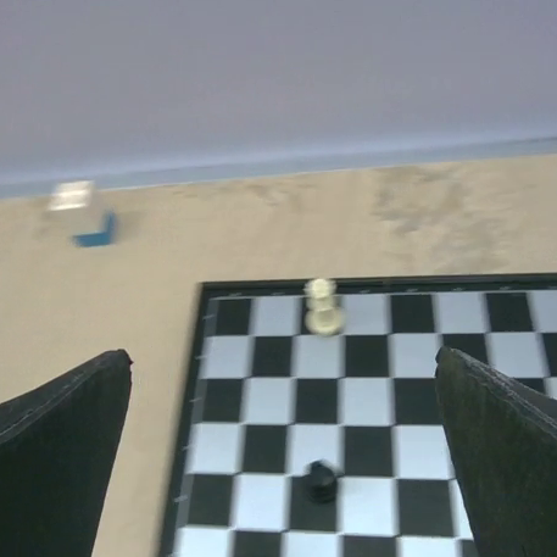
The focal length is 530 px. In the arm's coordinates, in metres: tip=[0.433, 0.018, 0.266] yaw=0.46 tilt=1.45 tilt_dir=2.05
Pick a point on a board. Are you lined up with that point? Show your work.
Board: pixel (299, 397)
Where the gripper would land, going straight down: (336, 553)
Offset right in the picture ≈ -0.021 m
Offset up in the picture ≈ 0.104 m
Picture right, in the arm's axes = (cos(yaw), sin(yaw)) = (cos(0.46), sin(0.46)) = (0.896, 0.444)
Picture up, in the arm's axes = (-sin(yaw), cos(yaw)) = (-0.444, 0.896)
Move = offset right × picture right + offset up × picture up = -0.021 × (0.896, 0.444) + 0.104 × (-0.444, 0.896) = (-0.065, 0.084) m
New position = tip + move = (0.433, 0.018) + (-0.065, 0.084) = (0.368, 0.102) m
Length of the move = √((-0.065)² + 0.084²) = 0.106 m
Lined up (within 0.02 m)? 0.106 ≥ 0.02, so no
